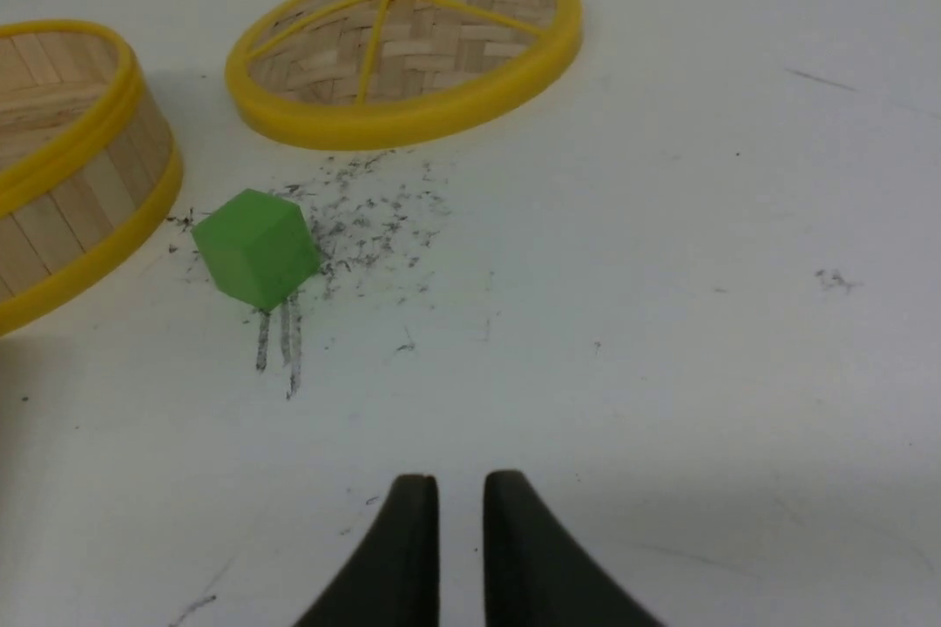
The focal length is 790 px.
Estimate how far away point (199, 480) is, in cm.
28.0
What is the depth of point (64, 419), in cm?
31.7
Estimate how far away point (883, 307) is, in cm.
27.6
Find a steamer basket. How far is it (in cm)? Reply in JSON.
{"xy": [18, 166], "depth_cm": 33.5}
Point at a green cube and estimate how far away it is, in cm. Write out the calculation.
Pixel: (258, 251)
Endpoints: (226, 203), (291, 293)
Apparent span = √((291 - 226)² + (293 - 203)²) = 111 px
Real span ≈ 4.8 cm
Distance = focal length · real span / apparent span = 790 · 4.8 / 111 = 34.2 cm
